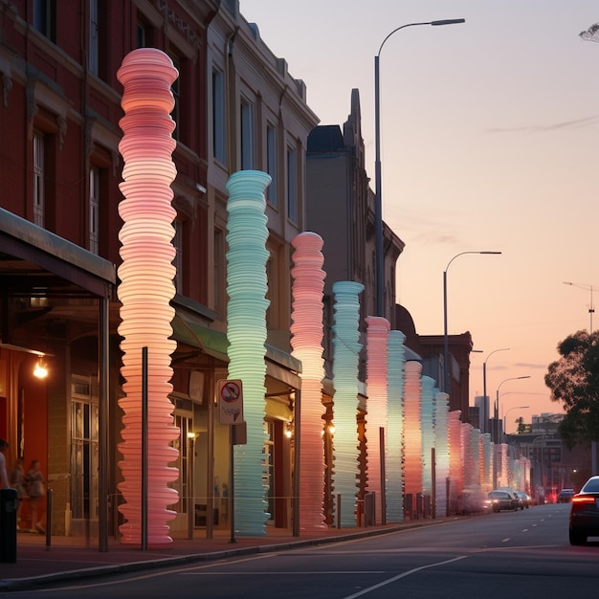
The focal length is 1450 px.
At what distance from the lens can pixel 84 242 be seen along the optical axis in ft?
93.2

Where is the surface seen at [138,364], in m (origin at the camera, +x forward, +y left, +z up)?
(24.83, 2.77, -1.11)

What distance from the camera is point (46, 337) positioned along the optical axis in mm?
27547

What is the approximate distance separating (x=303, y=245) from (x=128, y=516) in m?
13.1

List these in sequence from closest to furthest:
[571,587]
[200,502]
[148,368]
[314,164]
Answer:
[571,587]
[148,368]
[200,502]
[314,164]

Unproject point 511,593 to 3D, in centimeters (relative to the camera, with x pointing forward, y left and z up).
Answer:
(1492, -219, -304)

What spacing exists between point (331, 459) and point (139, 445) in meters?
26.9

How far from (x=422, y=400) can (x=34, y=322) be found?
112 ft

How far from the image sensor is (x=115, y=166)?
1203 inches

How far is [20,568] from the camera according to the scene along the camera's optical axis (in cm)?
1747

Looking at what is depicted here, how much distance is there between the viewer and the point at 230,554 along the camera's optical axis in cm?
2405

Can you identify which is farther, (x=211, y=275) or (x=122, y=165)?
(x=211, y=275)

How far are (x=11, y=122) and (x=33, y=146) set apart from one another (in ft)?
4.49

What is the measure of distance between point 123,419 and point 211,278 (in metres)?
13.2

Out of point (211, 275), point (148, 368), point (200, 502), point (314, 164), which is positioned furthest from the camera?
point (314, 164)

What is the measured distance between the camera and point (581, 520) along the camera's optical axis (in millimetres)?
26922

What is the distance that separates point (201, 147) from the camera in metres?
37.1

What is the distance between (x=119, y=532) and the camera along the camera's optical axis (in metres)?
26.2

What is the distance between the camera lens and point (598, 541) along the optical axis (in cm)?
3008

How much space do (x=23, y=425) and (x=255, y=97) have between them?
18068mm

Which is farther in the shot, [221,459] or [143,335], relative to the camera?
[221,459]

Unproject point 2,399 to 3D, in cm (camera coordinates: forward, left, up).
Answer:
(2725, 560, -188)

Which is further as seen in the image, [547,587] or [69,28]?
[69,28]
